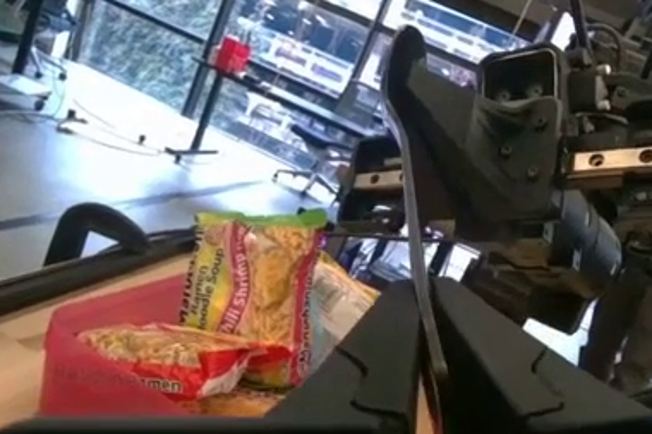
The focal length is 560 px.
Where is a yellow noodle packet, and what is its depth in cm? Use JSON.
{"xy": [254, 261], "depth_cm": 43.0}
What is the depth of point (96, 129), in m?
4.04
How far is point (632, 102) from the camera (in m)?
0.24
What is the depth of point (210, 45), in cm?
463.2
